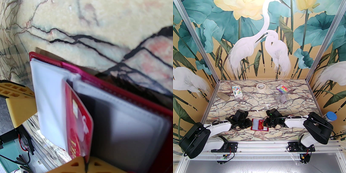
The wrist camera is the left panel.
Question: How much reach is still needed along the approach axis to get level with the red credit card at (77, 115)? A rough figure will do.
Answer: 0.01m.

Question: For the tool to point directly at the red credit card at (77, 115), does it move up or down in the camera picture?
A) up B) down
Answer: A) up

